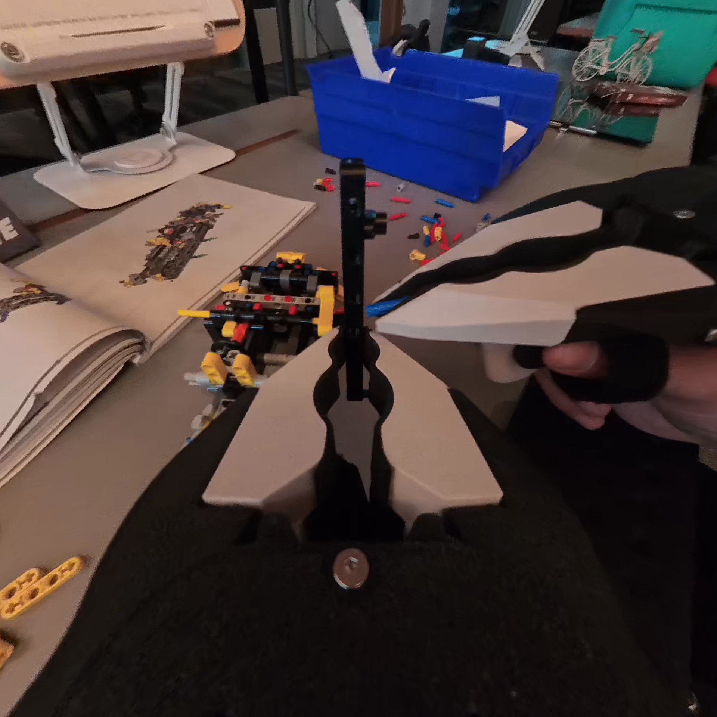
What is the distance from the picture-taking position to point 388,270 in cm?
30.8

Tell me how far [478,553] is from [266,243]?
0.339 metres

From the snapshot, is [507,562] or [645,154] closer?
[507,562]

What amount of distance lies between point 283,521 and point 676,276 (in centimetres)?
13.1

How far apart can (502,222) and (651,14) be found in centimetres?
123.3

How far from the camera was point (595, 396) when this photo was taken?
11.0cm

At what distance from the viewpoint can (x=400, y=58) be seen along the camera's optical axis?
498 millimetres

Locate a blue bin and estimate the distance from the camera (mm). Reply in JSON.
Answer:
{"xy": [427, 128], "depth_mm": 365}

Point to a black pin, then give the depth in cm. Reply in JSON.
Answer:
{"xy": [377, 223], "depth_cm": 10.0}

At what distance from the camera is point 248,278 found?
0.272m

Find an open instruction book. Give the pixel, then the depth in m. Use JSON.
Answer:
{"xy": [186, 248], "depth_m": 0.315}

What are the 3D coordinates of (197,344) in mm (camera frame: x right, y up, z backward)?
(-131, 12, -244)

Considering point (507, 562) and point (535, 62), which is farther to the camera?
point (535, 62)

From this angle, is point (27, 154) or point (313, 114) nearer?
point (313, 114)

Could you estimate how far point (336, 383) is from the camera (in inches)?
4.14

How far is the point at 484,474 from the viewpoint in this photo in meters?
0.069

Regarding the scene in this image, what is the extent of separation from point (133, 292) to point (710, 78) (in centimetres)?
191.3

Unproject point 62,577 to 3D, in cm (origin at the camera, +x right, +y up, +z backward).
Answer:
(-14.5, -10.8, -14.8)

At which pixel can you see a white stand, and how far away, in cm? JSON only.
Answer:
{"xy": [132, 163], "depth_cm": 41.5}

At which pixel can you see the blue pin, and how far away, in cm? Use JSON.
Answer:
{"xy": [384, 309], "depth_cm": 11.6}

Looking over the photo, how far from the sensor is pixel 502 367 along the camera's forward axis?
0.131 meters

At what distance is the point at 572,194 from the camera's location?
0.136 metres
